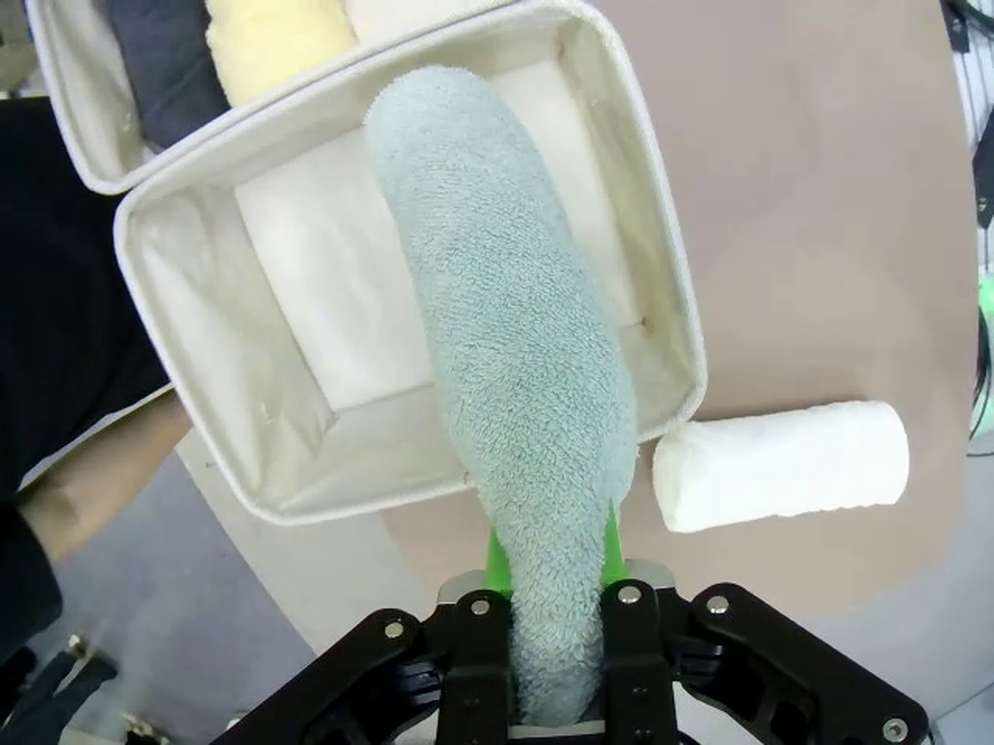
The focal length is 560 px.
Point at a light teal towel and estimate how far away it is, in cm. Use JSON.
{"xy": [536, 395], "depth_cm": 13.2}
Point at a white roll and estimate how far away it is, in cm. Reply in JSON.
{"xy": [833, 457], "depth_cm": 37.1}
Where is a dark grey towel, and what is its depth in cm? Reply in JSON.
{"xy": [160, 31], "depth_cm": 26.0}
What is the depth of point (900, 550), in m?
0.496
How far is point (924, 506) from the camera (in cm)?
47.0
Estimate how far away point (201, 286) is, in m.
0.318
